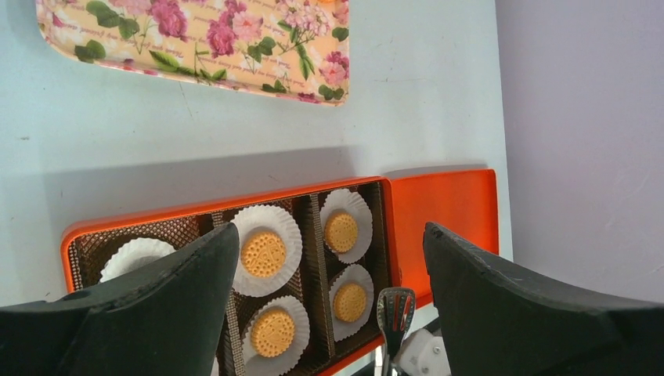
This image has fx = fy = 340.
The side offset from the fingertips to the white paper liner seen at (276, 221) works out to 0.059 meters to the left.
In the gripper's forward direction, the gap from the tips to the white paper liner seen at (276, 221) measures 0.120 meters.
